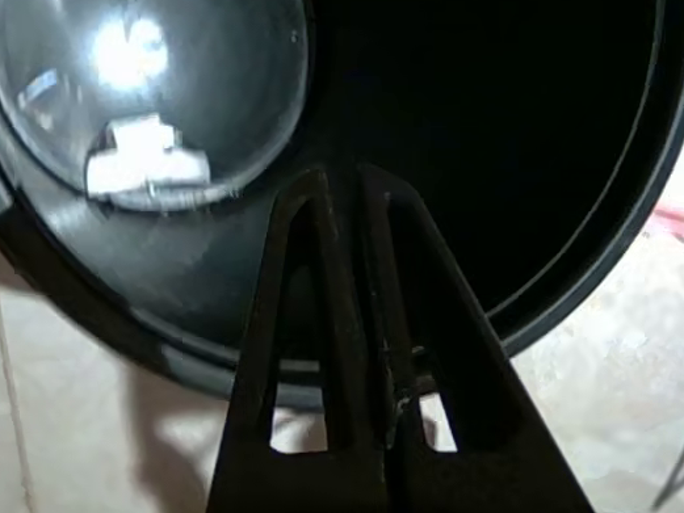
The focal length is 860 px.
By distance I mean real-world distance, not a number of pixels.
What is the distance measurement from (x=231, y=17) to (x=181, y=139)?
0.084m

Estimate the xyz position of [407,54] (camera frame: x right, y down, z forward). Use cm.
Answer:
(3.2, -10.2, 43.0)

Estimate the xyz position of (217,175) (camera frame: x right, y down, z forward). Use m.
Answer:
(-0.076, -0.049, 0.507)

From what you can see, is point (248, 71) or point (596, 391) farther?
point (596, 391)

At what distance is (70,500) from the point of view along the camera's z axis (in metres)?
0.535

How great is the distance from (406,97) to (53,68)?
0.200 metres

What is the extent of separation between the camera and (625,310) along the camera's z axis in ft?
2.272

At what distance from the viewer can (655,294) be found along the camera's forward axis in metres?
0.702

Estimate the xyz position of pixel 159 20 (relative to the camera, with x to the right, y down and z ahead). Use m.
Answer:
(-0.109, -0.141, 0.497)

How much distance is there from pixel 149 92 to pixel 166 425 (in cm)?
21.6

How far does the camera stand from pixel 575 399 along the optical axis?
68.7 centimetres

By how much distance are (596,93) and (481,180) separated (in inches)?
2.32

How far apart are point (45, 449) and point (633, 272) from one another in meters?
0.458

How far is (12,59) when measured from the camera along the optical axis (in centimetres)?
45.0

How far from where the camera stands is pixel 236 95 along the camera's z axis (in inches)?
20.56

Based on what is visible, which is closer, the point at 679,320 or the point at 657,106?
the point at 657,106

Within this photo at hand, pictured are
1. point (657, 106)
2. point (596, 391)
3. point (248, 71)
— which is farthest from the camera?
point (596, 391)

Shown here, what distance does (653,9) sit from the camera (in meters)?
0.297

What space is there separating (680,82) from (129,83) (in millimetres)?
314

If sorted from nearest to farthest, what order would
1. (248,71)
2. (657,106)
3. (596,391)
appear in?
(657,106) → (248,71) → (596,391)

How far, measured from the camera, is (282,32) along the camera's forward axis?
1.762ft

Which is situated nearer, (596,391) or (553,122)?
(553,122)

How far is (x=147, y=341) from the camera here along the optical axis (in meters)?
0.228
